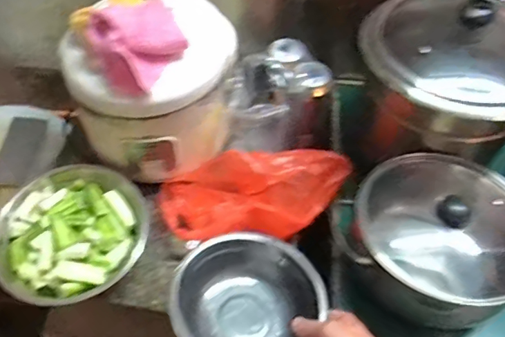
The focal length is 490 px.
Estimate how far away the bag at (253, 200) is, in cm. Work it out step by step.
Edges: (157, 198), (337, 193)
Physical size ≈ 28.4 cm
Size in the image = √((337 - 157)² + (198 - 193)²) = 180 px
Distance from the camera = focal length × physical size / size in the image = 490 × 28.4 / 180 = 77.3 cm
